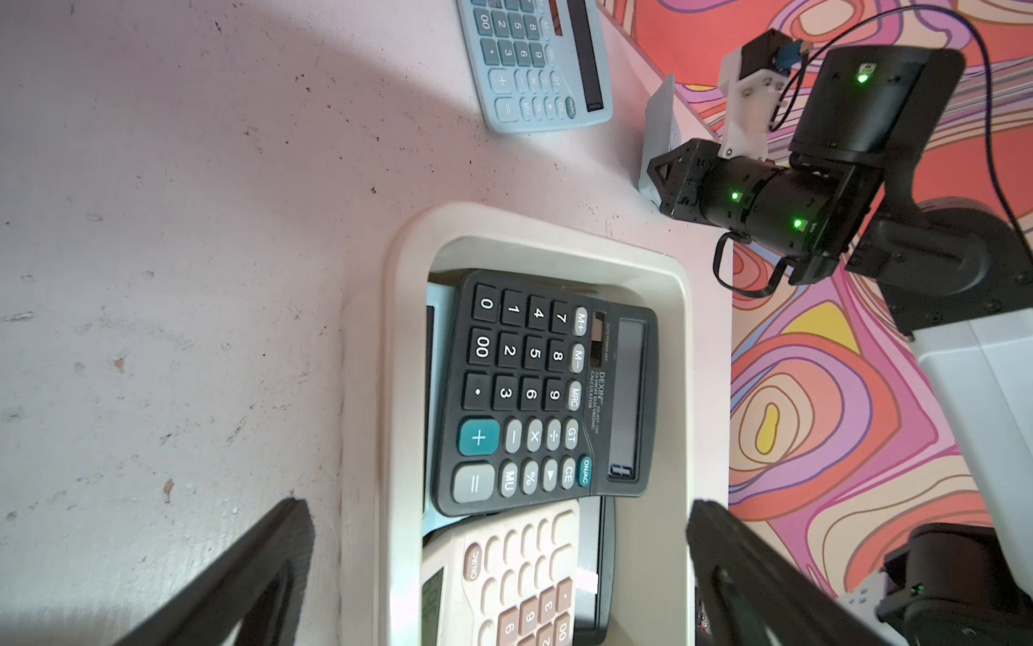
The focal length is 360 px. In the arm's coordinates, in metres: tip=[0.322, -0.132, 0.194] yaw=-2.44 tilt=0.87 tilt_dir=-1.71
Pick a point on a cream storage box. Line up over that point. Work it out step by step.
Cream storage box: at (391, 391)
Spot straight below the gripper: (329, 417)
Offset right in the picture: about -0.019 m (measured in the arm's xy plane; from this camera angle, the point appears right of the landing spot)
Offset up in the picture: about 0.030 m
Picture right, in the arm's axes = (cos(yaw), sin(yaw)) = (cos(-2.44), sin(-2.44)) = (-0.764, -0.645)
Picture up, in the arm's axes = (-sin(yaw), cos(yaw)) = (0.645, -0.764)
Move = offset right * picture right + offset up * picture up = -0.019 * (-0.764, -0.645) + 0.030 * (0.645, -0.764) = (0.034, -0.011) m
Target = tip + move = (0.322, -0.132) + (0.034, -0.011) = (0.356, -0.143) m
Length of the move = sqrt(0.034^2 + (-0.011)^2) = 0.036 m
Already lined up (within 0.02 m)? 0.036 >= 0.02, so no
